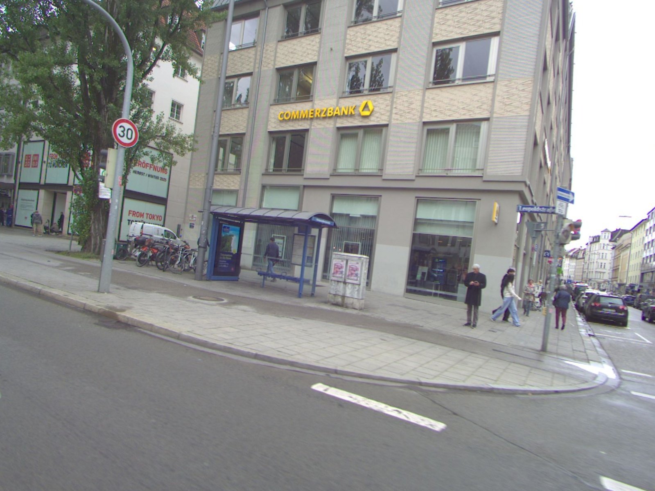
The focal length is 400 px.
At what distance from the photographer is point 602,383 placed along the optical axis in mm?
7117

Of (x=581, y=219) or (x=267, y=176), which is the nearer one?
(x=581, y=219)

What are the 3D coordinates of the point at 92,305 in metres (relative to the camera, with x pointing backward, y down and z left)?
(-7.32, 1.07, 4.30)

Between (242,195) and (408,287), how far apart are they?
416 inches

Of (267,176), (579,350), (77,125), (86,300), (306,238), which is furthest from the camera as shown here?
(267,176)

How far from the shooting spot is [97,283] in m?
10.2

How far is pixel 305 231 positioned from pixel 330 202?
6214mm

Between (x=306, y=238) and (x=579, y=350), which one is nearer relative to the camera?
(x=579, y=350)

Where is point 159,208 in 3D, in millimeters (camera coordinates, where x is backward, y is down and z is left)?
(-32585, -2866, 13551)

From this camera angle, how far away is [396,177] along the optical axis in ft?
58.8

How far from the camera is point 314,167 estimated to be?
20207 mm

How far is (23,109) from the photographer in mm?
15124

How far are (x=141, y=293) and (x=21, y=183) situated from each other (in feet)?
117

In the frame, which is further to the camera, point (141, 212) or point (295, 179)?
point (141, 212)

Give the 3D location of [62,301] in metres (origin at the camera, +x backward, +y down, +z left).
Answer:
(-7.78, 1.05, 5.15)

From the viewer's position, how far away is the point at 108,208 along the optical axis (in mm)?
17052

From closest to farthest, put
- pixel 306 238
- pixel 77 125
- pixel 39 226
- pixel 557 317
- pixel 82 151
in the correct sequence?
pixel 306 238 < pixel 557 317 < pixel 77 125 < pixel 82 151 < pixel 39 226

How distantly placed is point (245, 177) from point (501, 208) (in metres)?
13.4

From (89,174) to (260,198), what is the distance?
811 centimetres

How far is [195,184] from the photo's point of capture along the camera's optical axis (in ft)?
80.5

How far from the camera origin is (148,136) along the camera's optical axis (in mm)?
17407

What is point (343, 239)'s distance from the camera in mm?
19921

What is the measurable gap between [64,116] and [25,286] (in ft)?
35.1
